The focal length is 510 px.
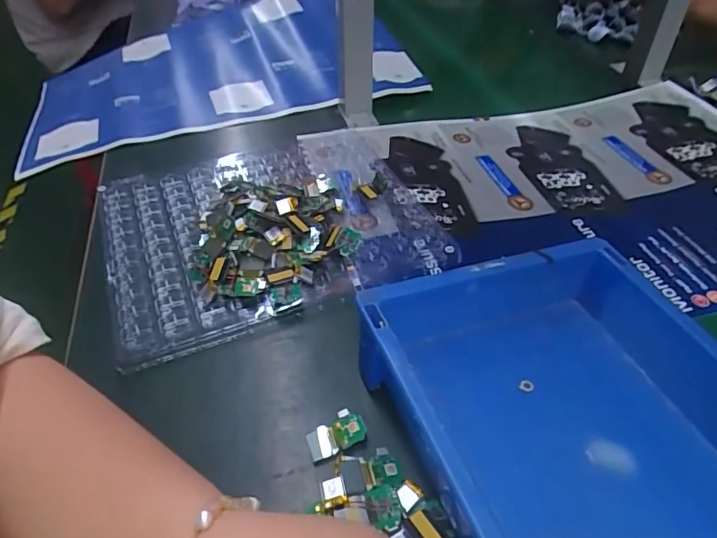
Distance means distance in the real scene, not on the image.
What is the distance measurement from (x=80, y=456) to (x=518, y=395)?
0.270m

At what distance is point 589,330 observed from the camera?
0.396m

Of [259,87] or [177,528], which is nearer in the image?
[177,528]

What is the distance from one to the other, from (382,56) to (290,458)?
0.713 meters

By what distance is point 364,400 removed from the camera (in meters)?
0.352

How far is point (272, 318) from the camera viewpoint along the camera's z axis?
16.08 inches

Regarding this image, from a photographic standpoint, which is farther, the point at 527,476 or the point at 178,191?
the point at 178,191

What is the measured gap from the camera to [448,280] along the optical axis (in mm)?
353

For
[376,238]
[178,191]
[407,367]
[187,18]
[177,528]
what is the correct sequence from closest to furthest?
[177,528] < [407,367] < [376,238] < [178,191] < [187,18]

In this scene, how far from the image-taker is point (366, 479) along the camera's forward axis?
31.1cm

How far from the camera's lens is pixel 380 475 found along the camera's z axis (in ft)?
1.031

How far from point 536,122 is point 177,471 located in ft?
2.081

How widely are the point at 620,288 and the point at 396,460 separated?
213 mm

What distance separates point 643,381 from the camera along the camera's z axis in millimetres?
366

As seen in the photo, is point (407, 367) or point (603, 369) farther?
point (603, 369)

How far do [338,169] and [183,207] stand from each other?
0.566 feet

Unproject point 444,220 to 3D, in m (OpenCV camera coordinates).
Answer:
(0.087, -0.050, 0.513)

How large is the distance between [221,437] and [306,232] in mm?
193

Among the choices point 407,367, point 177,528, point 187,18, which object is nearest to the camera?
point 177,528

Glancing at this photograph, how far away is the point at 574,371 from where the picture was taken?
0.366 m

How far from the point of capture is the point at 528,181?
23.40 inches

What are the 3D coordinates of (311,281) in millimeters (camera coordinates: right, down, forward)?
(-40, 10, 432)

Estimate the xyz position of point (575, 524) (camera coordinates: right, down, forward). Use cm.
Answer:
(12.0, 14.1, 27.9)
